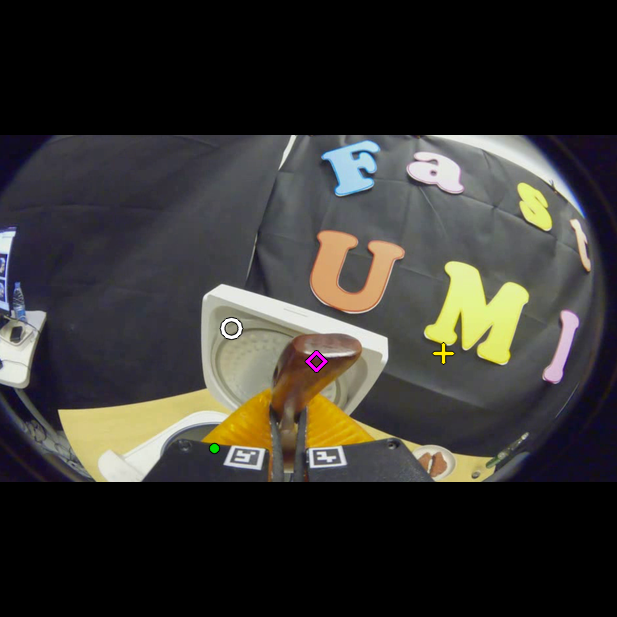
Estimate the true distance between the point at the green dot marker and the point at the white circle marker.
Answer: ~18.8 cm
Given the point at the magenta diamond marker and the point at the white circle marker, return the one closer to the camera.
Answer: The point at the magenta diamond marker is the nearer one.
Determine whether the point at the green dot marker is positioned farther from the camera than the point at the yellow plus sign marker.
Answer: No.
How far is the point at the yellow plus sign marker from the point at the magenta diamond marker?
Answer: That's roughly 68.6 cm.
